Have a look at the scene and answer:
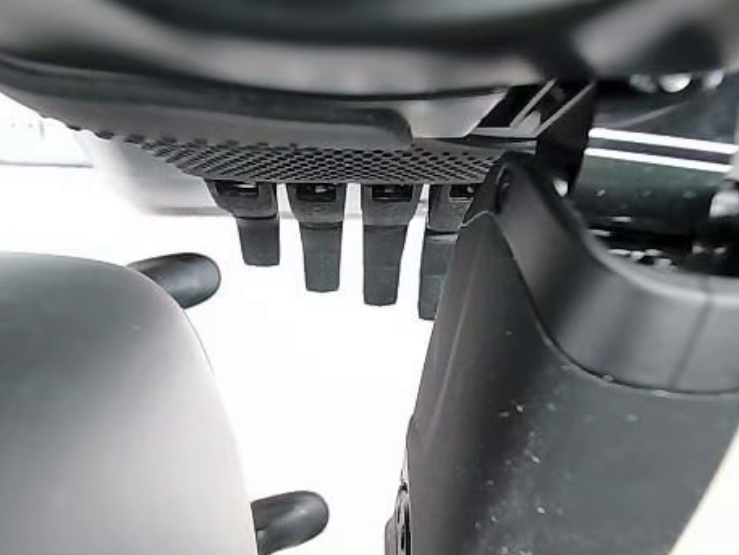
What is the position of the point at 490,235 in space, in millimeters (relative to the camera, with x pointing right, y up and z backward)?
(16, 5, -65)

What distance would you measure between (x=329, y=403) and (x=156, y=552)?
0.517m

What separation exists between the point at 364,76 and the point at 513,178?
0.073ft

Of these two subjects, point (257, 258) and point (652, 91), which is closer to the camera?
point (652, 91)

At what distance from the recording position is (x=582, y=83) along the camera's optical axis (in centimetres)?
5.9

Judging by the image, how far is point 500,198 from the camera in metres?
0.065

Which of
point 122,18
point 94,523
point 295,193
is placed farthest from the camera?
point 295,193

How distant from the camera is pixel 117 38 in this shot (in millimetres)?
52

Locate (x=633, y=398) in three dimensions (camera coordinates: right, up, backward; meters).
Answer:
(0.029, -0.014, -0.055)

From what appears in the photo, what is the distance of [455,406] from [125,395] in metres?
0.054

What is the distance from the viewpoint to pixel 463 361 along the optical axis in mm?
68

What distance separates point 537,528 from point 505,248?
1.45 inches

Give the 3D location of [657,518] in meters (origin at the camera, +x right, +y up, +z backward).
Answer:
(0.036, -0.030, -0.060)

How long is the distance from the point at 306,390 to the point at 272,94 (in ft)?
1.761

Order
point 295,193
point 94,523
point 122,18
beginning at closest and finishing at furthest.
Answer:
point 122,18
point 94,523
point 295,193

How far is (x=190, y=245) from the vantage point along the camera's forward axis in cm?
52.3

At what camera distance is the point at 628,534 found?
0.201ft

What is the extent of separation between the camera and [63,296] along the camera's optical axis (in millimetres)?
87

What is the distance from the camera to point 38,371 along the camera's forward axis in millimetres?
70

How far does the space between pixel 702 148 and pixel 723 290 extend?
0.058 feet

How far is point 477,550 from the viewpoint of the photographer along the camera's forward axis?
0.220 feet

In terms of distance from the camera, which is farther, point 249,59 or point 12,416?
point 12,416

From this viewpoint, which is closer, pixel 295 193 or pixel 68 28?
pixel 68 28
